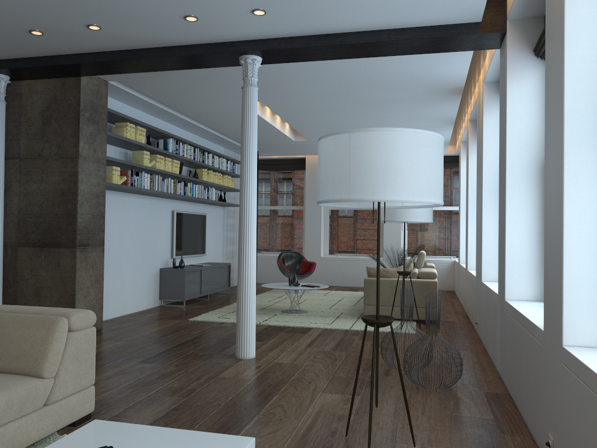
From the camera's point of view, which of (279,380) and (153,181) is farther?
(153,181)

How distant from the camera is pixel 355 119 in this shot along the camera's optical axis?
808 centimetres

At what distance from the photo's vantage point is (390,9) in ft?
13.6

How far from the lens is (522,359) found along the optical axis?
3.45 metres

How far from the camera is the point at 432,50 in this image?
4.74m

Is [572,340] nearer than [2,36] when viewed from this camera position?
Yes

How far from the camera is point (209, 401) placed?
12.0ft

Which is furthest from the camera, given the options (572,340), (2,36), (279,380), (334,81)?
(334,81)

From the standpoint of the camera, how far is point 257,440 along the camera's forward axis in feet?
9.75

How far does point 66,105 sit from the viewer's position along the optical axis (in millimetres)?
5794

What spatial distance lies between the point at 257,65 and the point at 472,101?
375 centimetres

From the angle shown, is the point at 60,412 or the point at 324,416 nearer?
the point at 60,412

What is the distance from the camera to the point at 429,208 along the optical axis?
20.9ft

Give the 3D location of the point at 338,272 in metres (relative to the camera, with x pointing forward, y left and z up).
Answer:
(11.86, -0.92, -1.10)

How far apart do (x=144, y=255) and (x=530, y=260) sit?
18.3 ft

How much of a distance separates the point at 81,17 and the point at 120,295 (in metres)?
4.03

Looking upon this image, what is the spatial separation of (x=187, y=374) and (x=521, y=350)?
2.61 meters

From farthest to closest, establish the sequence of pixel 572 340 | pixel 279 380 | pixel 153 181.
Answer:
pixel 153 181, pixel 279 380, pixel 572 340

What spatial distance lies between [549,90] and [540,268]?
188 centimetres

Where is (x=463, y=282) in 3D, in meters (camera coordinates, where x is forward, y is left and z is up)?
(8.69, -2.78, -0.98)

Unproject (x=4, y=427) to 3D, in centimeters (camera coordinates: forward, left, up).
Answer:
(258, 146, -101)

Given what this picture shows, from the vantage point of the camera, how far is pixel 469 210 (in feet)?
26.2

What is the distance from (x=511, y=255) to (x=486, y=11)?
6.74 ft
